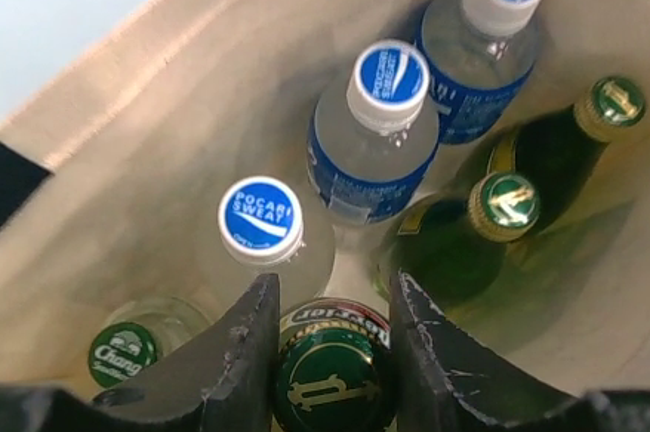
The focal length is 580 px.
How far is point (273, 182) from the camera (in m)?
0.208
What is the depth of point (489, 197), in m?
0.240
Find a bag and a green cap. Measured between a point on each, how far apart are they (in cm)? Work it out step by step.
Bag: pixel (194, 99), depth ≈ 22.1 cm
Green cap: pixel (122, 351), depth ≈ 22.5 cm
Difference in the image plane ≈ 10.2 cm
Depth difference = 22.5 - 22.1 = 0.4 cm
Total distance = sqrt(difference in the image plane^2 + depth difference^2) = sqrt(10.2^2 + 0.4^2) = 10.2 cm
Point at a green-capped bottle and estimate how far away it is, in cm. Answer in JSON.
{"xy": [450, 237], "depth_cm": 28.0}
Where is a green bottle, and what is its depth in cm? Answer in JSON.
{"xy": [555, 148], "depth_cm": 29.7}
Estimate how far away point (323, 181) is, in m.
0.284
